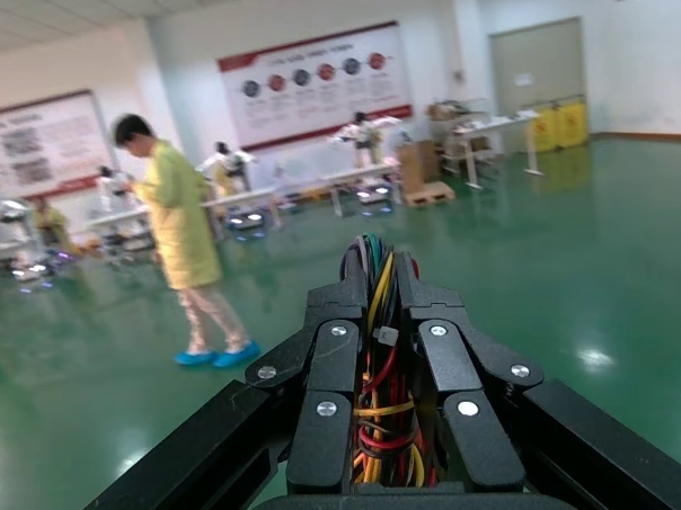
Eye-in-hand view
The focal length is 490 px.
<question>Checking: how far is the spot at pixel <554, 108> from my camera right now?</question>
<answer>6.49m</answer>
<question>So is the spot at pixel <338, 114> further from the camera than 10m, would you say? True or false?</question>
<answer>False</answer>
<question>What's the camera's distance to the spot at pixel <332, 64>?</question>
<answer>6.58m</answer>
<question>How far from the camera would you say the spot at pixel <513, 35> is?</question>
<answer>6.26m</answer>
